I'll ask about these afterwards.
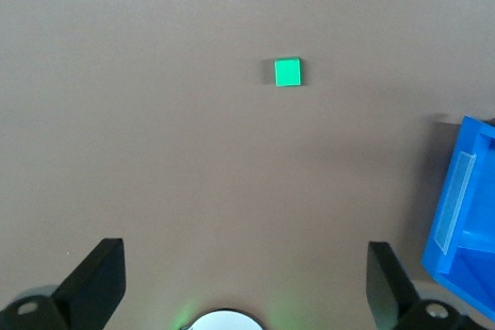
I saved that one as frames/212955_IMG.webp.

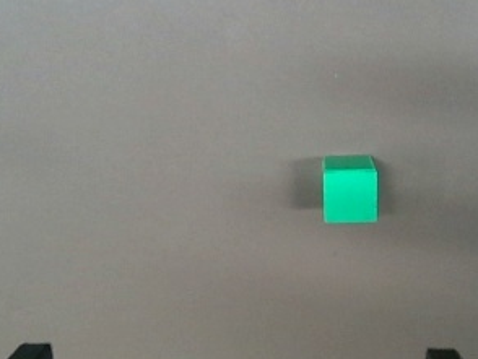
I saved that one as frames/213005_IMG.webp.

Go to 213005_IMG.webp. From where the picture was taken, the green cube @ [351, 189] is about forty centimetres away.
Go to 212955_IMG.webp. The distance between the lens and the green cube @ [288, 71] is fifty-seven centimetres.
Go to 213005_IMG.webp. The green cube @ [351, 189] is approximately four centimetres in width.
